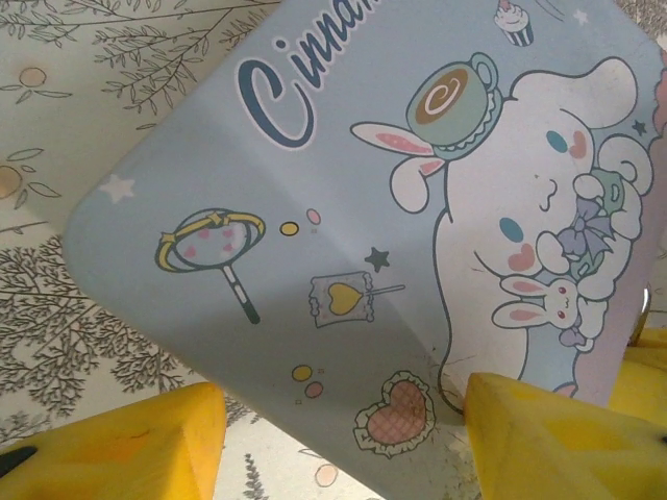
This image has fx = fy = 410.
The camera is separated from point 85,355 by 13.7 cm.
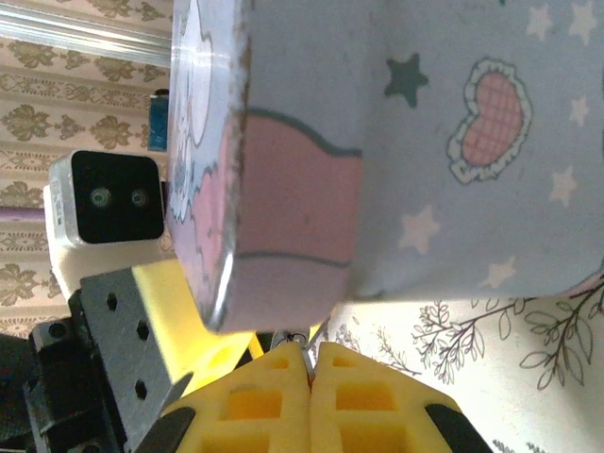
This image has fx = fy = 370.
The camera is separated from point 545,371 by 8.3 cm.
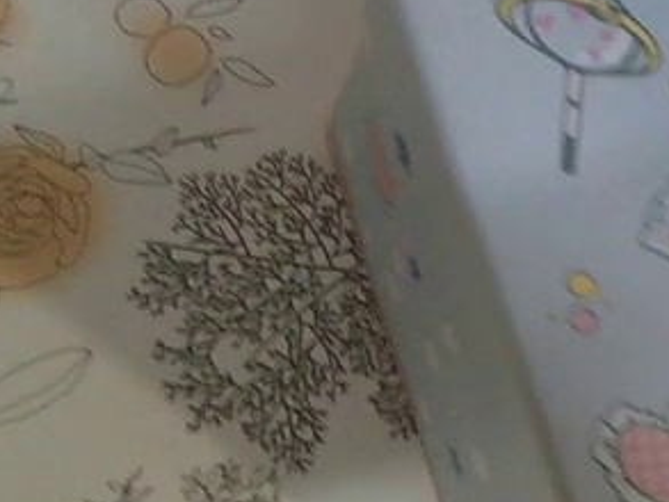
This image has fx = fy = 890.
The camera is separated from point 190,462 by 16.6 cm.
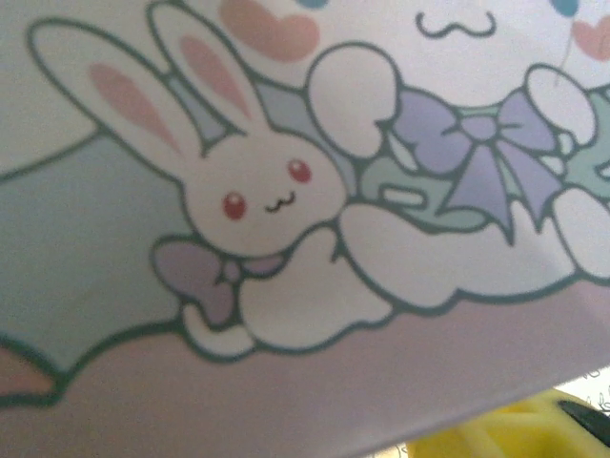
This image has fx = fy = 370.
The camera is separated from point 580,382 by 12.7 cm.
